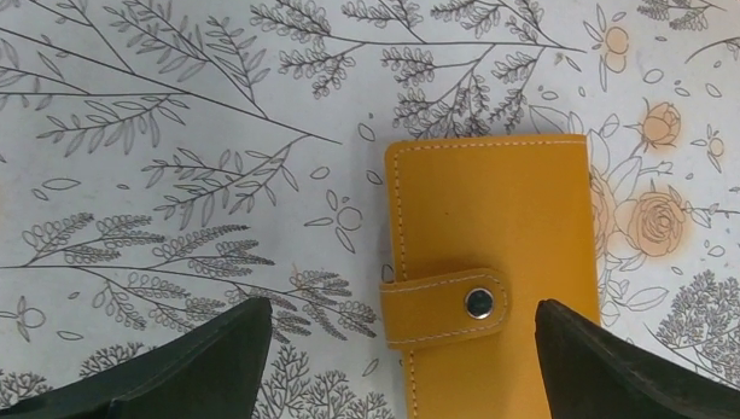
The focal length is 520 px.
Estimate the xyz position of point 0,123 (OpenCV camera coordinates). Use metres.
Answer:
(-0.103, -0.024, 0.155)

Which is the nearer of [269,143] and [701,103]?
[269,143]

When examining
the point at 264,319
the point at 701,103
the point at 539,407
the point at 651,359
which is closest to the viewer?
the point at 651,359

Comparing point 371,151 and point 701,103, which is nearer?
point 371,151

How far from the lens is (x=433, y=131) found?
0.595 ft

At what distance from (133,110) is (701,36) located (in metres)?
0.216

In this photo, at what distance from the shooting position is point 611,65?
0.197m

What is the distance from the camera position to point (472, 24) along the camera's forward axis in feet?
0.608

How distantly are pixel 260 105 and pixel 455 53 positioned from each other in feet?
0.229

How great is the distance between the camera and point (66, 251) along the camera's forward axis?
158 millimetres

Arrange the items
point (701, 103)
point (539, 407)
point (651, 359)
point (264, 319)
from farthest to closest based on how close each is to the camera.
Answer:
point (701, 103)
point (539, 407)
point (264, 319)
point (651, 359)

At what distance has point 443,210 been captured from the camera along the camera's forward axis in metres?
0.164

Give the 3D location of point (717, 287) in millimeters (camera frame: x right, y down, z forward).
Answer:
(148, 33, 207)

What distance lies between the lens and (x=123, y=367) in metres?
0.096

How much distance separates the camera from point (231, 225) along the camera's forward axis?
0.548 feet

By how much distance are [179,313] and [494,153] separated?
111mm

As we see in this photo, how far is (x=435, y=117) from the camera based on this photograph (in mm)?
182

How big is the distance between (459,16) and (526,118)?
4.4 cm

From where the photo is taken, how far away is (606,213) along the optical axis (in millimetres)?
196

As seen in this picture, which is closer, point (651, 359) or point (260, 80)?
point (651, 359)

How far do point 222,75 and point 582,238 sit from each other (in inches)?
5.11

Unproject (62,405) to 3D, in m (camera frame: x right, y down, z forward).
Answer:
(-0.044, 0.028, 0.076)

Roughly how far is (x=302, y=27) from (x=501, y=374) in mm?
130
